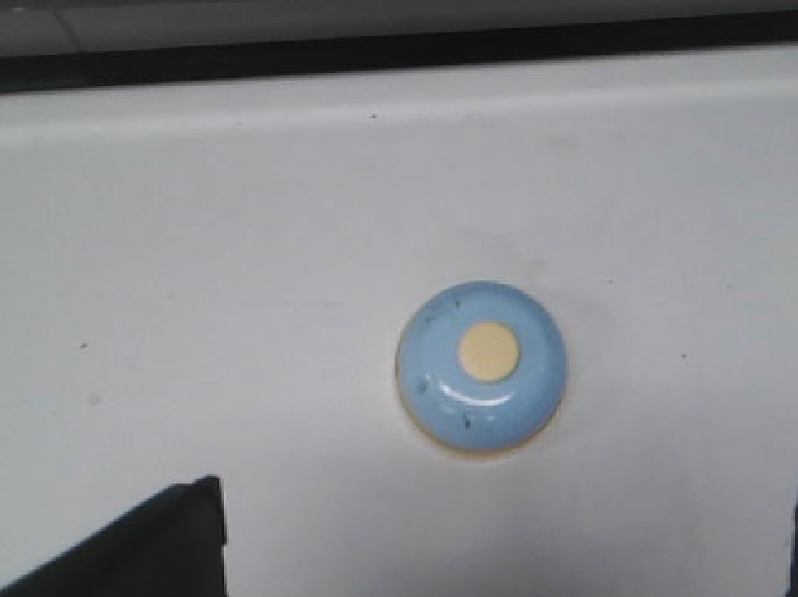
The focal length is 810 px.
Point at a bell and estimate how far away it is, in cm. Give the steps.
Pixel: (481, 367)
Edges: (481, 282), (481, 455)
Span in the image = 455 - 282 = 173 px
True span: about 6.0 cm
Distance = focal length * true span / span in the image = 810 * 6.0 / 173 = 28.1 cm
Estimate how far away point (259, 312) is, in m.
0.303
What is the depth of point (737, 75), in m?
0.345
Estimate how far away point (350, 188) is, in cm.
31.8
